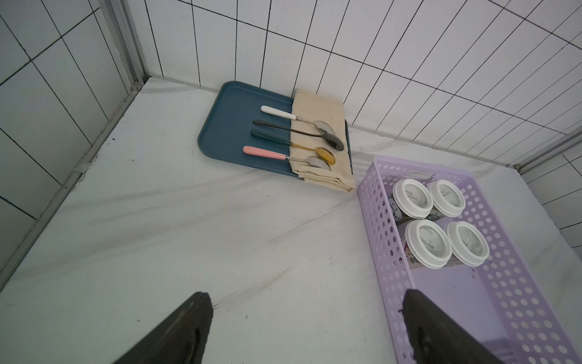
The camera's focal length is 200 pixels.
### Horizontally in the image, is the yogurt cup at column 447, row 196 on the left or the right of the dark blue tray at column 225, row 133?
Right.

### To drag the yogurt cup across to the dark blue tray at column 225, row 133, does it go up or down in the image?
Up.

